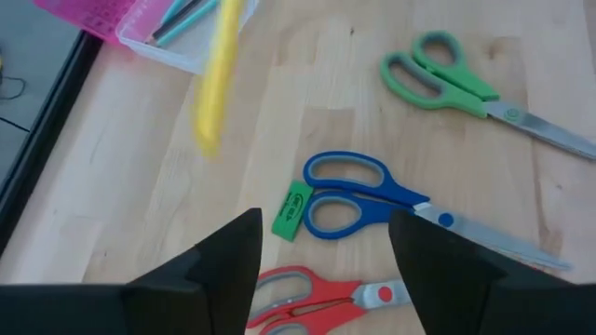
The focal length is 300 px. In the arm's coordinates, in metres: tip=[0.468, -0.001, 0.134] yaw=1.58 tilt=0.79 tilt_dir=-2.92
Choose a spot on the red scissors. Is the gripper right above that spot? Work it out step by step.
Red scissors: pixel (348, 298)
Going straight down, the gripper lands at: (351, 265)
Gap right in the image ≈ -0.003 m
Gap up in the image ≈ -0.023 m
Image right, in the arm's axes = (cos(yaw), sin(yaw)) = (cos(1.58), sin(1.58)) = (-0.009, 1.000)
Image up, in the arm's axes = (-sin(yaw), cos(yaw)) = (-1.000, -0.009)
Move = gap right * image right + gap up * image up = -0.003 * (-0.009, 1.000) + (-0.023) * (-1.000, -0.009) = (0.023, -0.003) m
Target = tip + move = (0.468, -0.001) + (0.023, -0.003) = (0.491, -0.004) m
Length of the move = sqrt(0.023^2 + (-0.003)^2) = 0.023 m
Lined up (within 0.02 m)? 0.023 >= 0.02, so no
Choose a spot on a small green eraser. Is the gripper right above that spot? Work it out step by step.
Small green eraser: pixel (286, 223)
Going straight down, the gripper lands at: (351, 265)
Gap right in the image ≈ -0.050 m
Gap up in the image ≈ 0.034 m
Image right, in the arm's axes = (cos(yaw), sin(yaw)) = (cos(1.58), sin(1.58)) = (-0.009, 1.000)
Image up, in the arm's axes = (-sin(yaw), cos(yaw)) = (-1.000, -0.009)
Move = gap right * image right + gap up * image up = -0.050 * (-0.009, 1.000) + 0.034 * (-1.000, -0.009) = (-0.034, -0.050) m
Target = tip + move = (0.468, -0.001) + (-0.034, -0.050) = (0.434, -0.051) m
Length of the move = sqrt((-0.034)^2 + (-0.050)^2) = 0.060 m
Lined up (within 0.02 m)? 0.060 >= 0.02, so no
